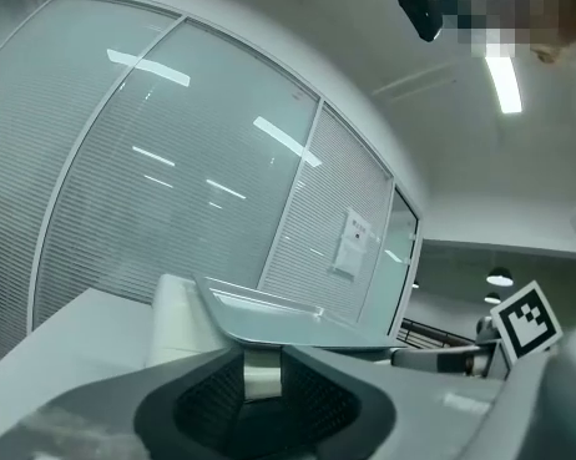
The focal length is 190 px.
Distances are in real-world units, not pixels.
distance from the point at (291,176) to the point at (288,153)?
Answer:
13.9 cm.
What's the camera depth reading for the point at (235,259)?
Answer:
90.1 cm.
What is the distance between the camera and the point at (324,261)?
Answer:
126.0 cm.
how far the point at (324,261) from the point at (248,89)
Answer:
117.1 cm.
